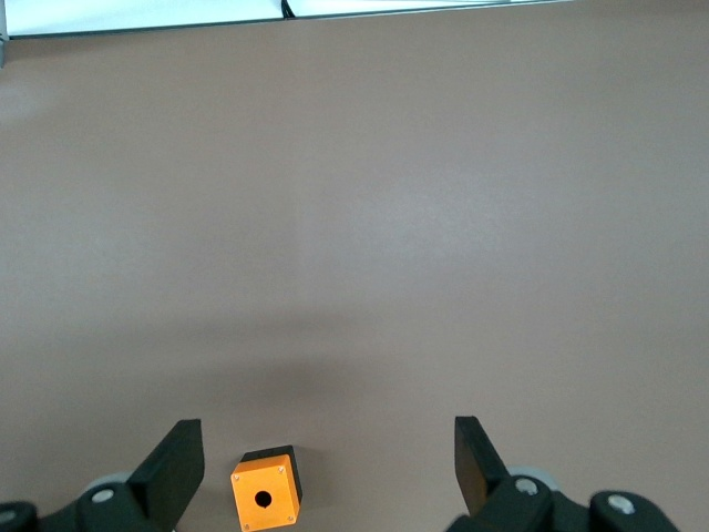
Could you tell me how far apart the surface at (527, 451) and the surface at (361, 38) really are? I need it in cm. Number only.
Answer: 62.2
What's the range from the camera to the surface at (643, 237)? I need it in cm. Number only.
Answer: 58.6
please estimate depth for the surface at (136, 50)
I need it in cm. Number only.
Answer: 60.2
Need depth of the surface at (425, 263) from the camera. I need it in cm. Number only.
Answer: 59.5
What's the camera depth reading for the surface at (361, 38)? I need it in cm. Number only.
Answer: 59.3
I'd like the distance from the camera to the surface at (78, 171). I need it in cm. Number only.
Answer: 60.6
Can you tell how far the surface at (527, 451) is from the camera? I need it in cm. Number only.
Answer: 59.6
How far do you reckon the surface at (643, 237) is from the surface at (425, 263)? I need it in cm. Number only.
Answer: 30.1
